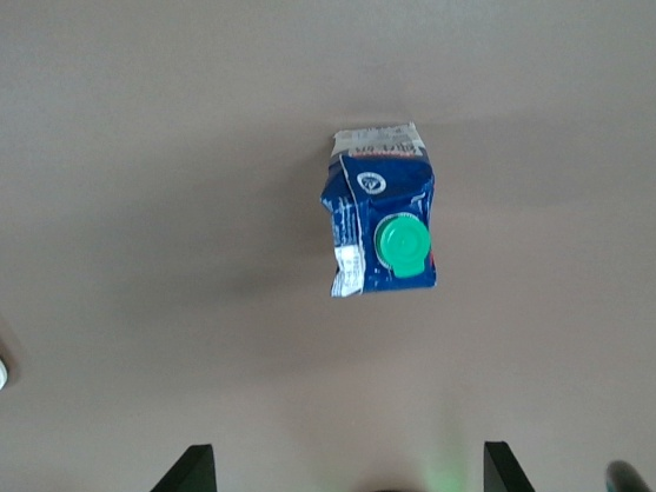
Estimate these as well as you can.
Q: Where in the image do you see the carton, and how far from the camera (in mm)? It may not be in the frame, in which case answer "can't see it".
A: column 384, row 228, 263 millimeters
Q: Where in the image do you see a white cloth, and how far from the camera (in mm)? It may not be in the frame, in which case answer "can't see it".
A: can't see it
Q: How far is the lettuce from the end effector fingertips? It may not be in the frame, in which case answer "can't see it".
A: can't see it
